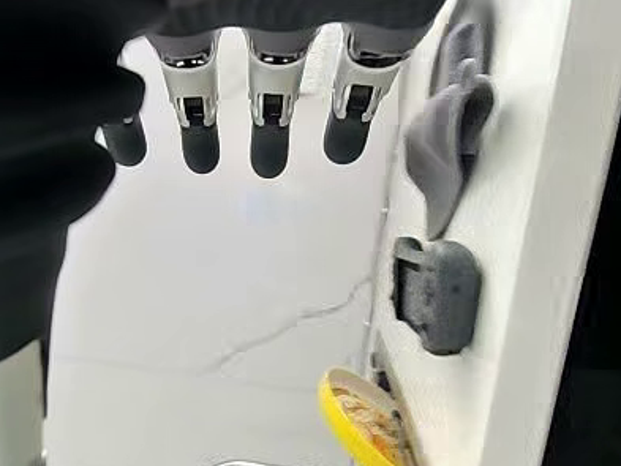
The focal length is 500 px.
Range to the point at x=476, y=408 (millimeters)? 375 mm
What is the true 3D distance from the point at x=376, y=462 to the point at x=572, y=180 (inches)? 13.4 in
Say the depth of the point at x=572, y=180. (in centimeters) 32.8 cm
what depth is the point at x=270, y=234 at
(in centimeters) 88.3 cm
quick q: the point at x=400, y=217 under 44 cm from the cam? no
